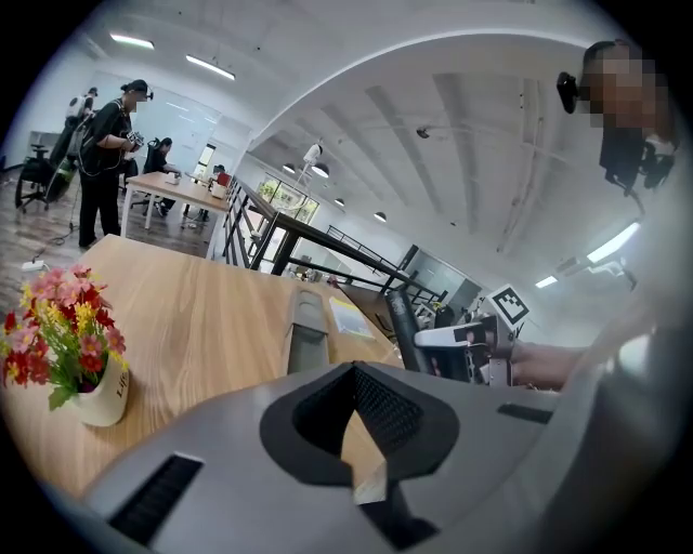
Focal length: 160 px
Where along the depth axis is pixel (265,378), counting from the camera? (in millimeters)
306 mm.
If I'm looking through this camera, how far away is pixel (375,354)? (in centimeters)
62.4 cm.
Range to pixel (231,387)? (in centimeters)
24.0 cm.
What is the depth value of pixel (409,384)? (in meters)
0.072 m.
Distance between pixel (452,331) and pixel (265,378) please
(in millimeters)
373 mm.
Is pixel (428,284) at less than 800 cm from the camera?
Yes.
